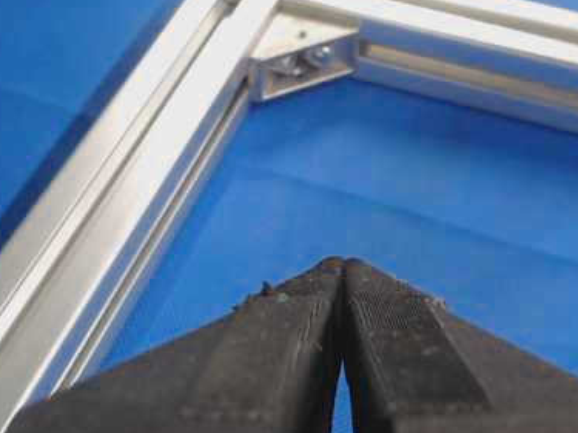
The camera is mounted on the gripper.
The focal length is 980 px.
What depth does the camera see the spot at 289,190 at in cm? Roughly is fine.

around 31 cm

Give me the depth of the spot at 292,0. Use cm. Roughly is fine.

around 34 cm

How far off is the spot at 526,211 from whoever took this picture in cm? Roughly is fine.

around 31 cm

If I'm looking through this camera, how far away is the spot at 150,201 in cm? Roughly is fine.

around 27 cm

